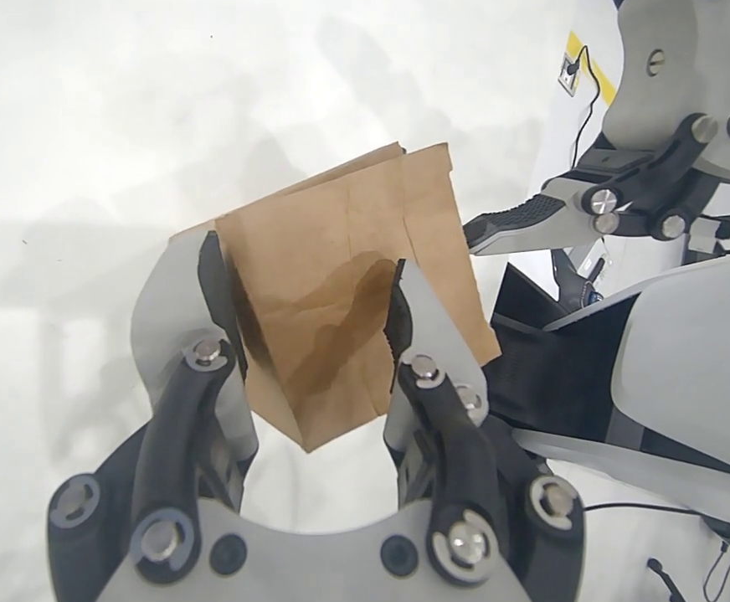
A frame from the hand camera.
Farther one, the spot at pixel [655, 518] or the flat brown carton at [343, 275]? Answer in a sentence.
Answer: Of the spot at pixel [655, 518] and the flat brown carton at [343, 275], the one farther from the camera is the spot at pixel [655, 518].
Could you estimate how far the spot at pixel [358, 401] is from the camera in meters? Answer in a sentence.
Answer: Relative to the camera, the spot at pixel [358, 401] sits at a depth of 0.137 metres.
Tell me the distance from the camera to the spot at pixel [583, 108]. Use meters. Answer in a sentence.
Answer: In this image, the depth of the spot at pixel [583, 108] is roughly 1.433 metres.
